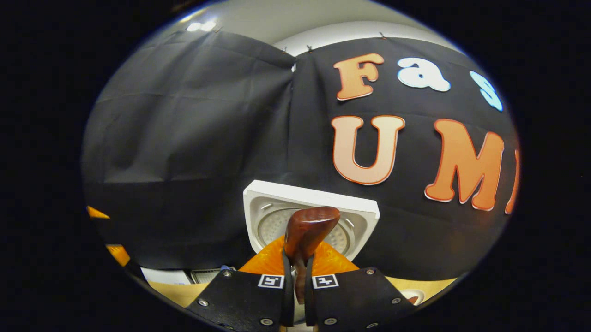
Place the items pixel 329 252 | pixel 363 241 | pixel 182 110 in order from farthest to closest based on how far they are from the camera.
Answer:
pixel 182 110, pixel 363 241, pixel 329 252

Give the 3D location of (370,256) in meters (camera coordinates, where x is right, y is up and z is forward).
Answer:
(0.352, -0.476, 0.519)

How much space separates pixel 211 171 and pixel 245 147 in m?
0.244

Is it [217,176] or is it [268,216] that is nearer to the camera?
[268,216]

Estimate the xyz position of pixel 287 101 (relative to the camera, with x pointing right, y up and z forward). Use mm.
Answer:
(-60, 466, 808)

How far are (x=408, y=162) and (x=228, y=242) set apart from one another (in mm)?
951

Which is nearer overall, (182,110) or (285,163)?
(182,110)

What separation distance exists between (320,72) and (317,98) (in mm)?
193

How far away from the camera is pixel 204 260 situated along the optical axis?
1.665ft

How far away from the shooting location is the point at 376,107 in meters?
0.466

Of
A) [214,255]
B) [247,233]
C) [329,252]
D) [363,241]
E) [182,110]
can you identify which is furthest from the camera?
[247,233]

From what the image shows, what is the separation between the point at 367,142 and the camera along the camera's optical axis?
0.518m

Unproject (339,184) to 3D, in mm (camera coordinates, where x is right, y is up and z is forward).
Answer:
(185, -80, 633)

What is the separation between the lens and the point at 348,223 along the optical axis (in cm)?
21.7

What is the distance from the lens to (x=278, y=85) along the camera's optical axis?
77.1cm

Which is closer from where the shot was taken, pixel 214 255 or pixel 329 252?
pixel 329 252

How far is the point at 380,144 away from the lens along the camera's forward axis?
0.479 metres

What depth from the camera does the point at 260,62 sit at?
0.675 meters

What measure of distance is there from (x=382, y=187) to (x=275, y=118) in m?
0.696

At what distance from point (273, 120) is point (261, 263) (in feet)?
2.773

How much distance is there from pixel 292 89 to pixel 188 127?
0.628 m

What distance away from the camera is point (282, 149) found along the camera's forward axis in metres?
0.854

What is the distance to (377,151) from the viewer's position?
492mm
